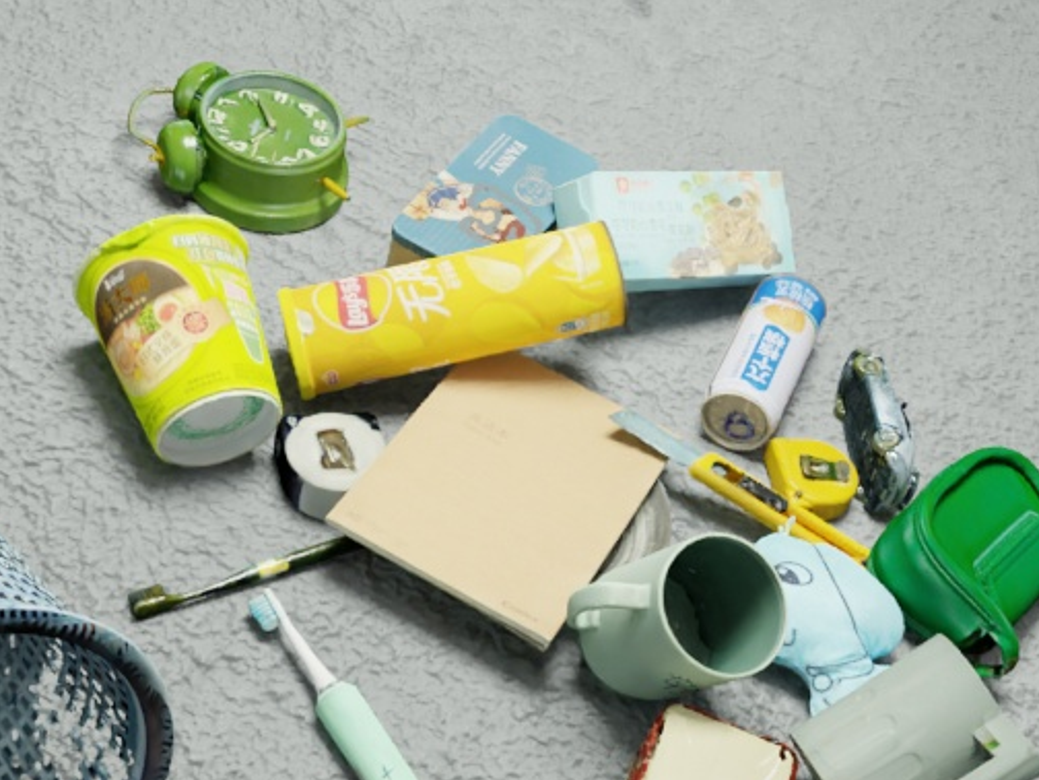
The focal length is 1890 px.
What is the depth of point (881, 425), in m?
1.247
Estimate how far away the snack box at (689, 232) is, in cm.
130.8
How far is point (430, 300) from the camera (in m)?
1.159
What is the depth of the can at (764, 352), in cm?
128.3
